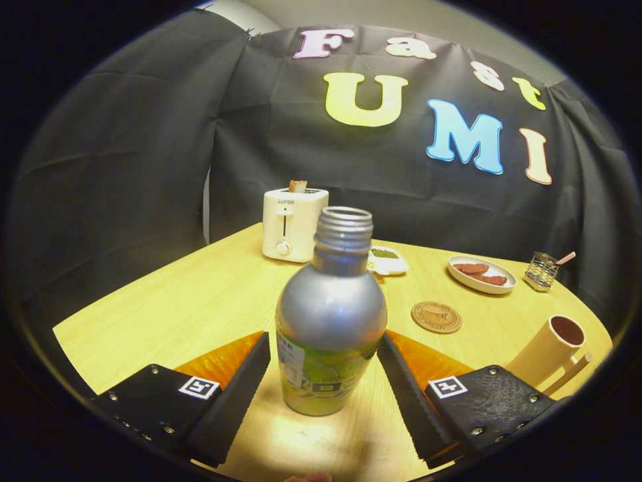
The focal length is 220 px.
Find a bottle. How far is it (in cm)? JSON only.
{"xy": [333, 312], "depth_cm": 9.2}
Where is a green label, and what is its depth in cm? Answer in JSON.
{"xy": [321, 372], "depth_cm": 10.0}
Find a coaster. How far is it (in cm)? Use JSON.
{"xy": [437, 316], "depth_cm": 30.0}
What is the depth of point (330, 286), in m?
0.097
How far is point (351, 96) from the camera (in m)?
0.617
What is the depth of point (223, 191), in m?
0.778
